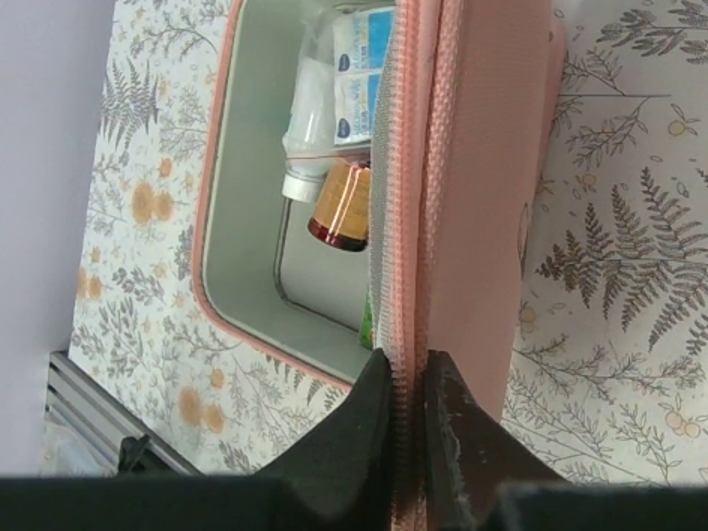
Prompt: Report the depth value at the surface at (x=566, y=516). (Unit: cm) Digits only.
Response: 3.1

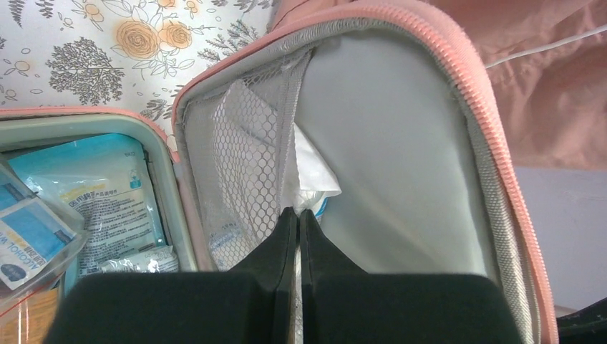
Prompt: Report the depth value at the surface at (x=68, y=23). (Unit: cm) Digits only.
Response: 28.0

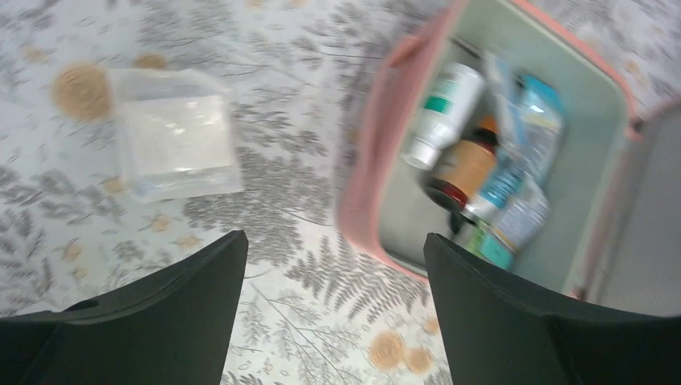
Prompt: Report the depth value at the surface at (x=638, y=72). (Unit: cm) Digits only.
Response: 45.3

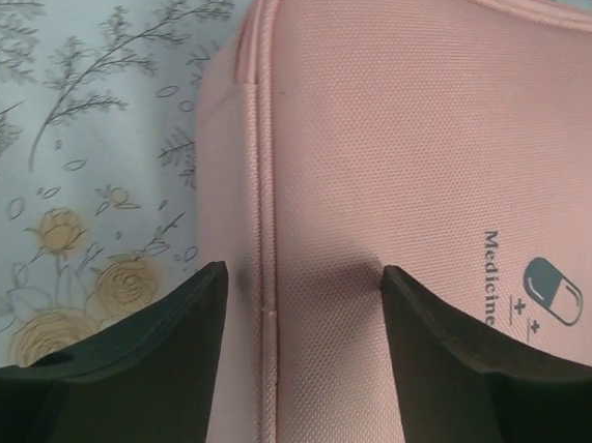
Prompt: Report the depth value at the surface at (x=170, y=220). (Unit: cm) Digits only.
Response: 22.2

